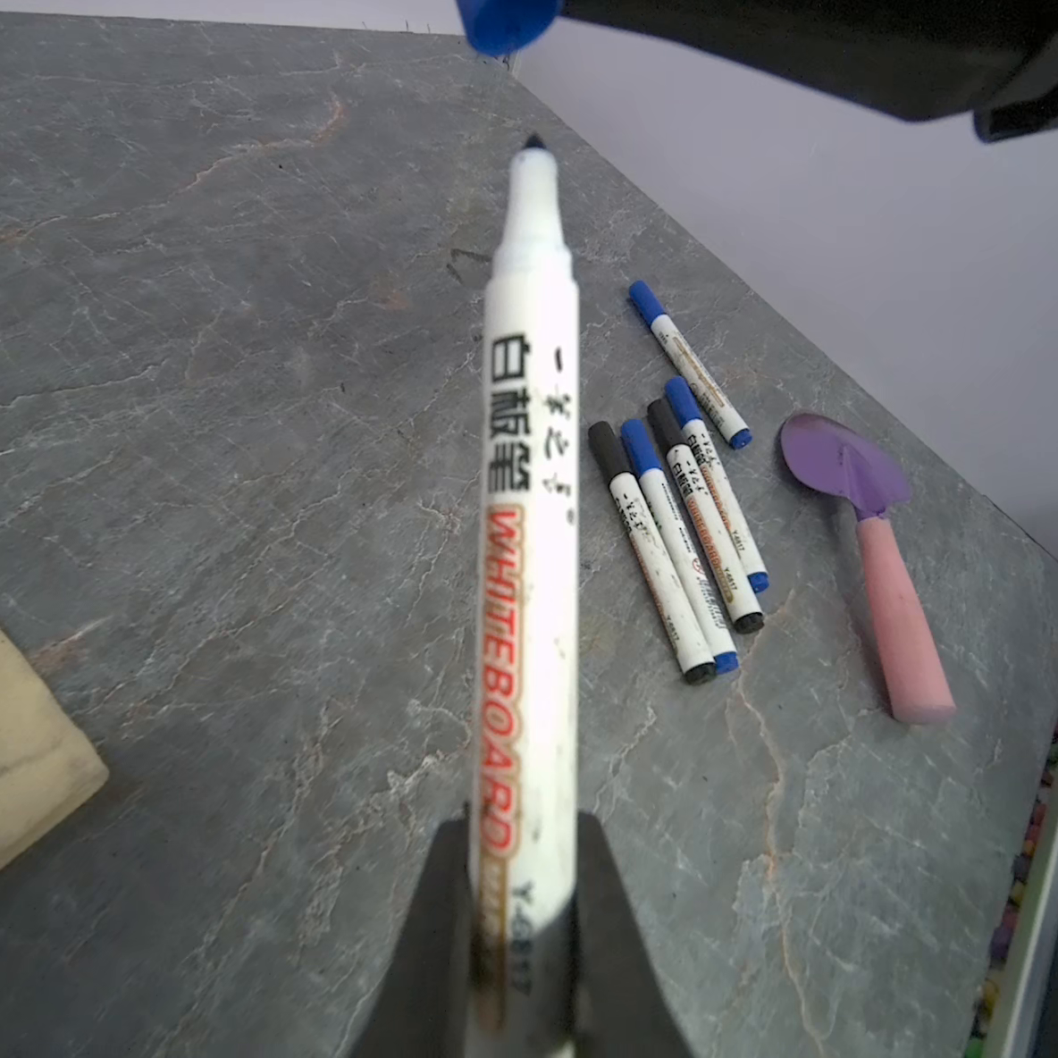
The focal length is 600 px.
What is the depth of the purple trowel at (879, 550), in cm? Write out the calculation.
Real size ≈ 18.7 cm
Edge pixels: (822, 416), (950, 715)
Size in pixels = sqrt((950 - 822)^2 + (715 - 416)^2) = 325 px
Depth = focal length * real size / size in pixels = 600 * 18.7 / 325 = 34.5 cm
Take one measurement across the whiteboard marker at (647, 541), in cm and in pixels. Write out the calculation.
Real size ≈ 13.6 cm
Edge pixels: (599, 422), (704, 681)
Size in pixels = sqrt((704 - 599)^2 + (681 - 422)^2) = 279 px
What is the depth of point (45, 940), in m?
0.160
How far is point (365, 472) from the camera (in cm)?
27.5
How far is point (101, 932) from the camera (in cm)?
16.4
